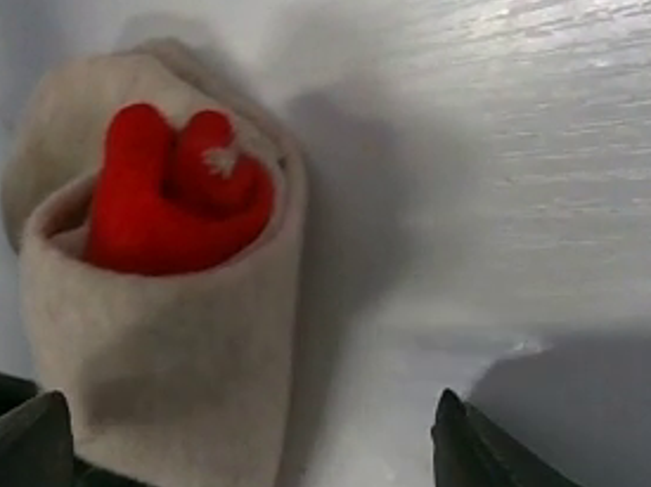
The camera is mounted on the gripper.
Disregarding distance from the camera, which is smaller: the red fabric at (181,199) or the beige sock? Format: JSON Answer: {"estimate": "red fabric"}
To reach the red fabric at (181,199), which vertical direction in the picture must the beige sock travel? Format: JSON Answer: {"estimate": "up"}
